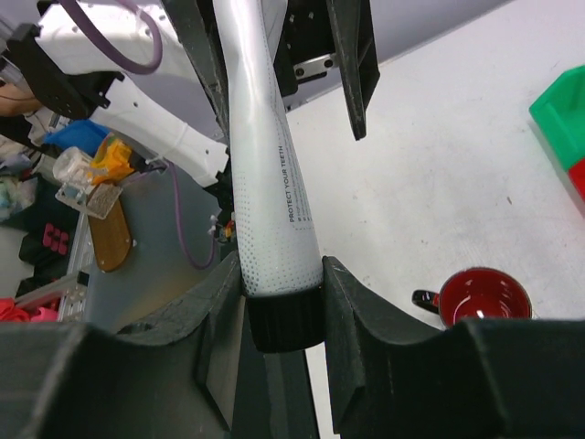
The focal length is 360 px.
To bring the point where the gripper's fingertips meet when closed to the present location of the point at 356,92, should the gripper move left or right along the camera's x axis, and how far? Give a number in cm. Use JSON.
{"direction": "right", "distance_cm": 3.5}

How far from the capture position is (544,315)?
42.7cm

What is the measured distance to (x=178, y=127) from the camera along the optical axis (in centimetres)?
53.4

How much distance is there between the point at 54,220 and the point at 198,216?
82.78 inches

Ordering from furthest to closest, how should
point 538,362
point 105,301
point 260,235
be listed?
point 105,301
point 260,235
point 538,362

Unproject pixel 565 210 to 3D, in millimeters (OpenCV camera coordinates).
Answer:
(363, -10, 471)

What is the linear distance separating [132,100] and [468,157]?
1.666 feet

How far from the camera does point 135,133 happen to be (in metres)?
0.510

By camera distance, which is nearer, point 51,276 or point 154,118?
point 154,118

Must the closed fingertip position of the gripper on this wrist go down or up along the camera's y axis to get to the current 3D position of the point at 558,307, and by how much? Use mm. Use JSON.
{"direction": "down", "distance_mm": 88}

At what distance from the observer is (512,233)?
0.486 metres

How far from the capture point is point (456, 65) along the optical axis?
66.9 cm

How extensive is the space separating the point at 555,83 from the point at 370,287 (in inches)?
15.08

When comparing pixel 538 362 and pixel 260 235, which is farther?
pixel 260 235

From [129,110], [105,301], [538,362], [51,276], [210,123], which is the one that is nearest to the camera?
[538,362]

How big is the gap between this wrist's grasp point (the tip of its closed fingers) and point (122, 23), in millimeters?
347

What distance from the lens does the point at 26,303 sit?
88.0 cm

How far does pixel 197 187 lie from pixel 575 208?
69.2 centimetres

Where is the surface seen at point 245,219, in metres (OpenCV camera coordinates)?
(-0.015, 0.001, 0.122)

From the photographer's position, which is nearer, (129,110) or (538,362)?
(538,362)

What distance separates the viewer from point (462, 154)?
1.888 ft

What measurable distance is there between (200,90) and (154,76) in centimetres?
10.1

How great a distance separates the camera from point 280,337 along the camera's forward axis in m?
0.119

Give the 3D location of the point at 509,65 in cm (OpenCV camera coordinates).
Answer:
(37.9, -26.5, 61.7)

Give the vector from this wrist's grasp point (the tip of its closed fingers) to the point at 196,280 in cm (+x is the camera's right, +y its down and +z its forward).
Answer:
(-18.0, 10.1, 54.5)

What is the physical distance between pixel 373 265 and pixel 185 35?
0.437 meters

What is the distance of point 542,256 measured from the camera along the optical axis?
0.457 metres
